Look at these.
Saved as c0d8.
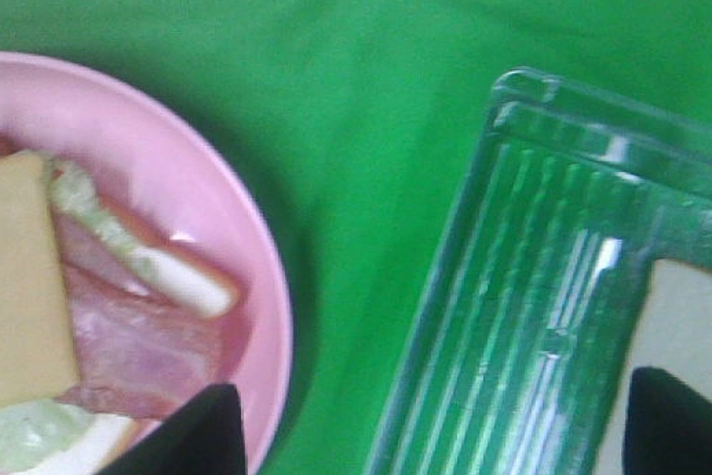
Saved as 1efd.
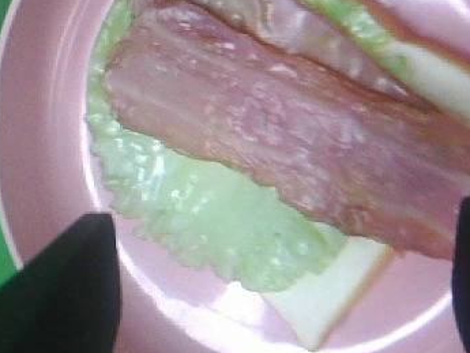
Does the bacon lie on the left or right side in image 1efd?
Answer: right
